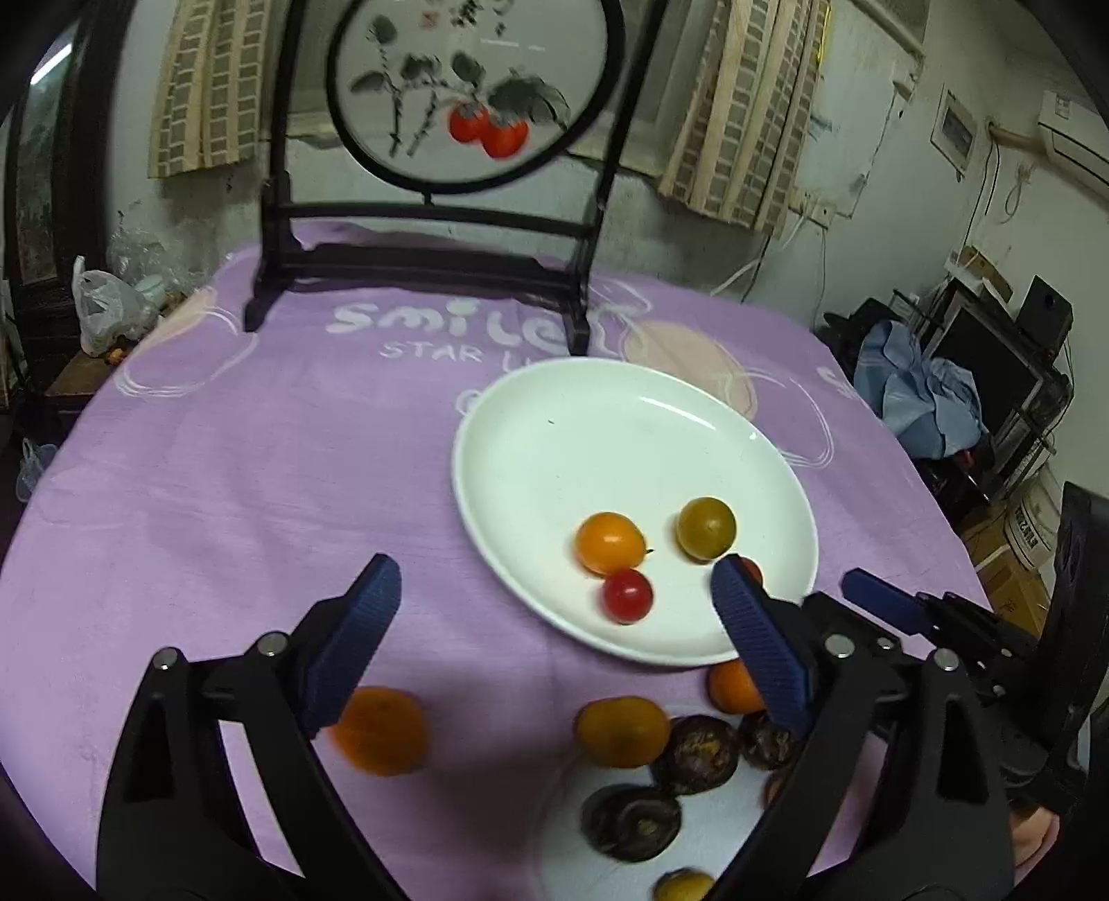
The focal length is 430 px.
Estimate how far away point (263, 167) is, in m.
0.706
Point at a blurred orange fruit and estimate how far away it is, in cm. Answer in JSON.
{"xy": [382, 739], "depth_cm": 12.5}
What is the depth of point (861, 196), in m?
0.878
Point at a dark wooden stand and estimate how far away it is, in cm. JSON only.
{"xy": [423, 276], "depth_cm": 40.7}
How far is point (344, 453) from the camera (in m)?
0.255
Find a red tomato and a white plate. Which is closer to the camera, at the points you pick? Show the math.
Red tomato: pixel (628, 597), depth ≈ 19.7 cm
White plate: pixel (555, 415), depth ≈ 32.4 cm
Comparison: 19.7 < 32.4
Answer: red tomato
